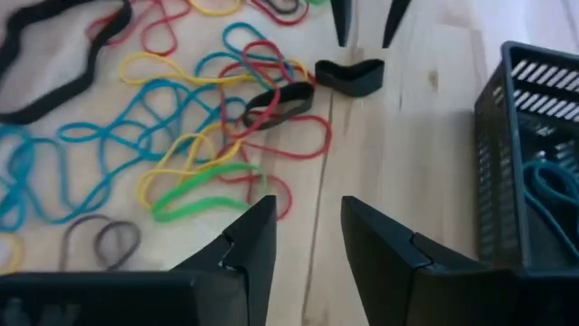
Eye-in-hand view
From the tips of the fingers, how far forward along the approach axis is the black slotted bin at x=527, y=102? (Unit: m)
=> 0.130 m
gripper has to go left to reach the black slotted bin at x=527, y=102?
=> No
